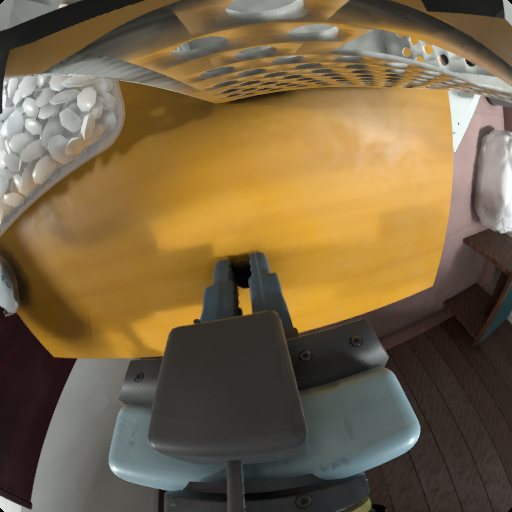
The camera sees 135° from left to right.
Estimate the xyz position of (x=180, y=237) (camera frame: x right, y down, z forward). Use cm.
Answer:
(-5.2, -1.3, 14.1)

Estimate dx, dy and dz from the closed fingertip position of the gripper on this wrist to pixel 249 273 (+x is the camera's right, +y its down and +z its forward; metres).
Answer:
(0.005, 0.000, -0.007)

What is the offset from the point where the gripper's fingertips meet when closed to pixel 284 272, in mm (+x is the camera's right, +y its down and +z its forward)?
(31, 1, 5)

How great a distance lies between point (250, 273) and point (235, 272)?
10mm

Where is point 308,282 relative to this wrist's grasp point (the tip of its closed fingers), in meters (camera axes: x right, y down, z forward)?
(0.051, 0.009, 0.012)

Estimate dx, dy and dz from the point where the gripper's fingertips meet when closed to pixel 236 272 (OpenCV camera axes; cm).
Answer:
(-0.4, 0.0, -0.8)

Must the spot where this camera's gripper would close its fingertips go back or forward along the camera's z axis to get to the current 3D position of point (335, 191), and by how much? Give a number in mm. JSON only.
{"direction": "back", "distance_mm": 22}

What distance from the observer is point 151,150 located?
111mm

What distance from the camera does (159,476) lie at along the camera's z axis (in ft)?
0.105

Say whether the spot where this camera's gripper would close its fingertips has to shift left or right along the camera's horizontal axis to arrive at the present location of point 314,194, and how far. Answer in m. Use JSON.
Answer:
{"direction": "right", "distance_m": 0.048}

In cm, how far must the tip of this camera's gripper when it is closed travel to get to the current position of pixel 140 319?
11.0

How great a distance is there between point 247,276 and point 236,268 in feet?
0.033

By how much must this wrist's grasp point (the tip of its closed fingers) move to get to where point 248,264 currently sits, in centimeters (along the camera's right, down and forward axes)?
(0.4, -0.6, -0.8)

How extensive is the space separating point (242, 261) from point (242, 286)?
0.063 feet

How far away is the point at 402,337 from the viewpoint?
1035 millimetres

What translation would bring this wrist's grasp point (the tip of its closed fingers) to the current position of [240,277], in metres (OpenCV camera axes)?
(-0.002, 0.003, -0.006)

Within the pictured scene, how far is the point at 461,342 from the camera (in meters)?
0.815

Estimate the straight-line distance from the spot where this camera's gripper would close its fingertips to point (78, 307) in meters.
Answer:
0.176

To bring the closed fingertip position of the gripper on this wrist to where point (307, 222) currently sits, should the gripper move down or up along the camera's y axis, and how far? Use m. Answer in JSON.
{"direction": "up", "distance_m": 0.035}

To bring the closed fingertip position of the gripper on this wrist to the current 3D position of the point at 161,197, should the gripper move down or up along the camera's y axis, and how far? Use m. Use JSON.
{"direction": "up", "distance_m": 0.049}
